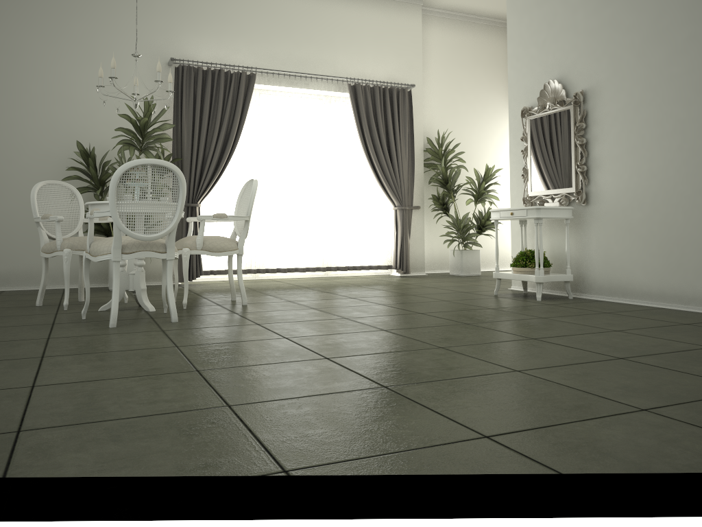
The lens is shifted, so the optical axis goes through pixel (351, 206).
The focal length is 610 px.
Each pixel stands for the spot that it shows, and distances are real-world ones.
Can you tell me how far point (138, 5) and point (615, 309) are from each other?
610cm

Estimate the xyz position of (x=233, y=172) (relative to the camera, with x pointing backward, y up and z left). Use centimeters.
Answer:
(-749, 42, 145)

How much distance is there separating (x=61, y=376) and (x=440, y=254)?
708 cm

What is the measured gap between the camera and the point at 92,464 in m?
1.50

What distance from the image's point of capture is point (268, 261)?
766 cm

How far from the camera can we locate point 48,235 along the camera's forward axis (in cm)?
511

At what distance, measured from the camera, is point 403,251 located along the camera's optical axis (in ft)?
26.5

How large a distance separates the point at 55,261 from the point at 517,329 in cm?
527

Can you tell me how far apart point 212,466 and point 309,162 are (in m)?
6.58

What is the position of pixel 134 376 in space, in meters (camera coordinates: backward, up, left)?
(-2.45, -0.69, 0.88)

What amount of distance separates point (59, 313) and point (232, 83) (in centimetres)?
374

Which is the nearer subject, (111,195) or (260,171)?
(111,195)

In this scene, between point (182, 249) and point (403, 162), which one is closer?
point (182, 249)

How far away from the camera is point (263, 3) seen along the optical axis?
782 cm

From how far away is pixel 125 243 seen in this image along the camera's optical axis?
12.8ft

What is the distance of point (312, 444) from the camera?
1634 millimetres

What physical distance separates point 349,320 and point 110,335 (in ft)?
4.84

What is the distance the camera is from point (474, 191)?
339 inches

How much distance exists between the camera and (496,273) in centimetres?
566

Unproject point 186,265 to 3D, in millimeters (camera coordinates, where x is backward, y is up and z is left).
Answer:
(-4724, -460, 1287)

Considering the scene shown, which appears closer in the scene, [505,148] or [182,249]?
[182,249]

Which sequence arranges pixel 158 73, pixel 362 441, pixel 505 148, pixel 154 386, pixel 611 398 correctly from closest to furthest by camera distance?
pixel 362 441 → pixel 611 398 → pixel 154 386 → pixel 158 73 → pixel 505 148

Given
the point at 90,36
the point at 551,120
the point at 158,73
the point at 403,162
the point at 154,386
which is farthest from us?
the point at 403,162
